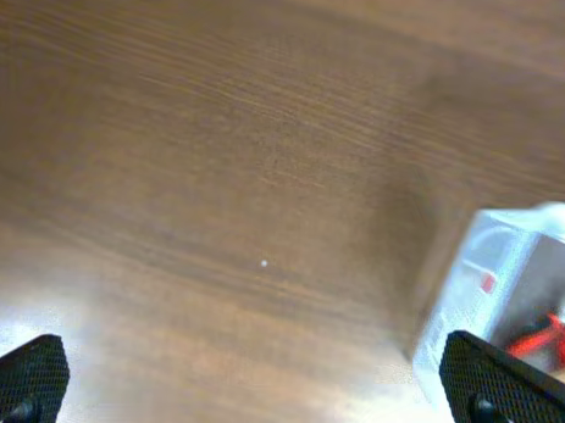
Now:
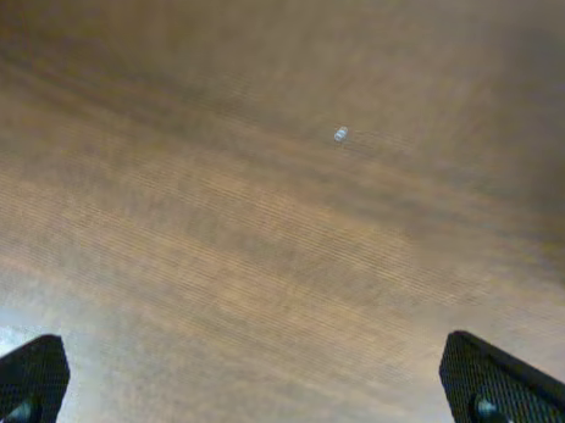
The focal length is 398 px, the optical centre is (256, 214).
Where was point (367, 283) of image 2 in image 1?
[282, 356]
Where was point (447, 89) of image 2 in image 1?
[335, 230]
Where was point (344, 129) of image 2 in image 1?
[266, 260]
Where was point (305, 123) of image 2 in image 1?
[241, 256]
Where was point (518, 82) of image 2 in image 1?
[384, 224]
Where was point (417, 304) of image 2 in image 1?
[312, 367]
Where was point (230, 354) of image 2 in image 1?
[203, 396]
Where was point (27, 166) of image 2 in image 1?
[65, 287]
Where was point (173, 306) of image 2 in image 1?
[168, 370]
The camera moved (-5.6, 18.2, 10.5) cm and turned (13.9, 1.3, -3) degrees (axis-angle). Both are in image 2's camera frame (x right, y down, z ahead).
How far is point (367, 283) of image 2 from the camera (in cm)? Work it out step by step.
In image 1: (282, 356)
Lens distortion: small
With the camera's turn undone = (282, 356) rotated by (-13.9, -1.3, 3) degrees = (265, 479)
Disparity in y = 479 - 283 = 196 px
Pixels from centre = 479 - 214 = 265 px
Depth = (focal length * move down - pixels from centre * move ahead) / disparity = (398 * 18.2 - 265 * 10.5) / 196 = (7243.6 - 2782.5) / 196 = 4461.1 / 196 = 22.8 cm
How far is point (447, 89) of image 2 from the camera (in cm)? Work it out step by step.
In image 1: (335, 230)
Lens distortion: small
With the camera's turn undone = (335, 230) rotated by (-13.9, -1.3, 3) degrees = (325, 333)
Disparity in y = 333 - 89 = 244 px
Pixels from centre = 333 - 214 = 119 px
Depth = (focal length * move down - pixels from centre * move ahead) / disparity = (398 * 18.2 - 119 * 10.5) / 244 = (7243.6 - 1249.5) / 244 = 5994.1 / 244 = 24.6 cm
